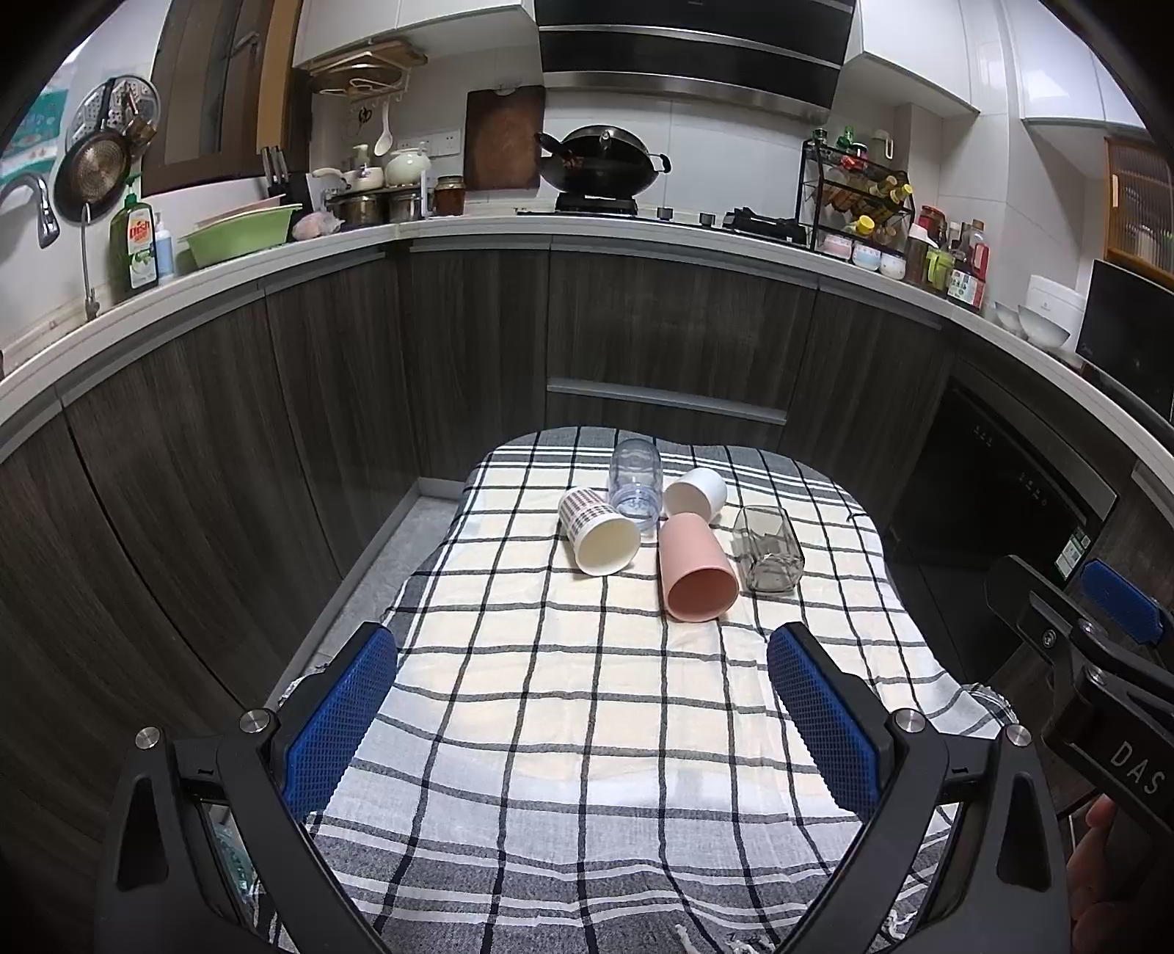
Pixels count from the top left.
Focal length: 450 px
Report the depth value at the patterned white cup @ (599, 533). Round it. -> Around 47 centimetres.
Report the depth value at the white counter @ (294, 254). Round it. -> Around 57 centimetres.
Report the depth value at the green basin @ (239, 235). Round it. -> Around 66 centimetres.
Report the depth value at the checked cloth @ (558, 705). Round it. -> Around 36 centimetres.
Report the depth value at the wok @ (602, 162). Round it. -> Around 87 centimetres.
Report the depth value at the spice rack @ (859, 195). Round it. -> Around 93 centimetres.
